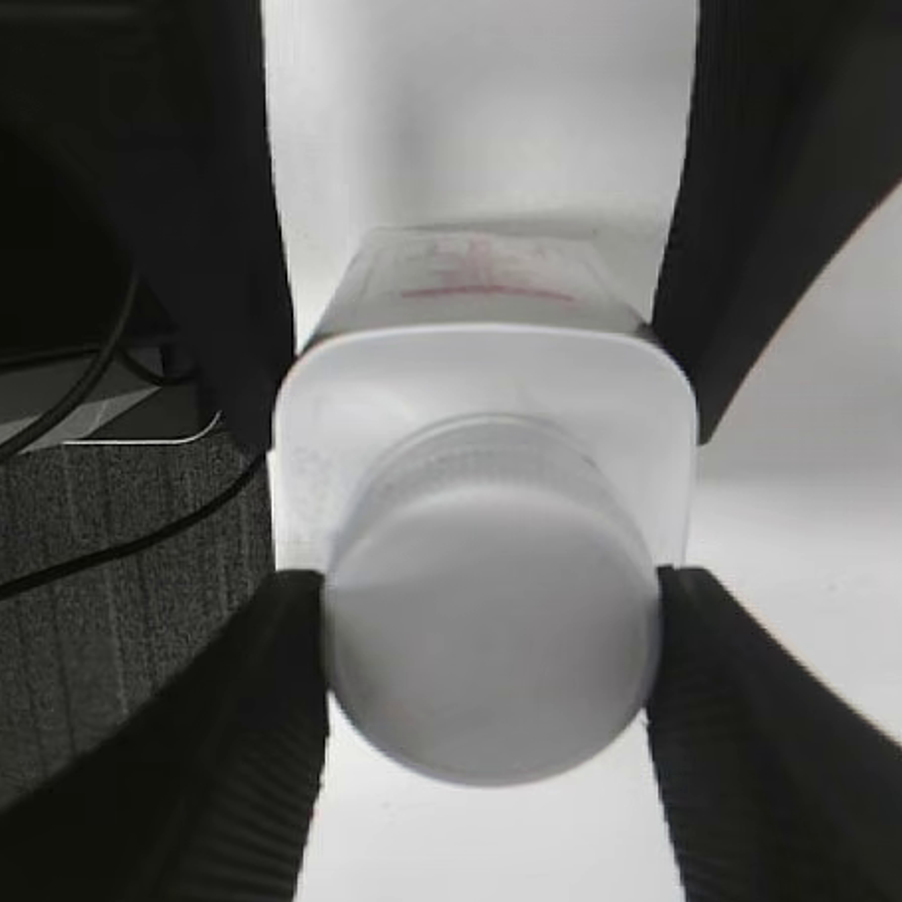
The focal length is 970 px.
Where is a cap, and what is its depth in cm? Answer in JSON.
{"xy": [492, 647], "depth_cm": 11.1}
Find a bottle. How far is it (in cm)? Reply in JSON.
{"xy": [488, 377], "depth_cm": 12.6}
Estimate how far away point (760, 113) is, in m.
0.11
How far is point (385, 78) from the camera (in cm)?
20.6
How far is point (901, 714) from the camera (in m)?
0.25
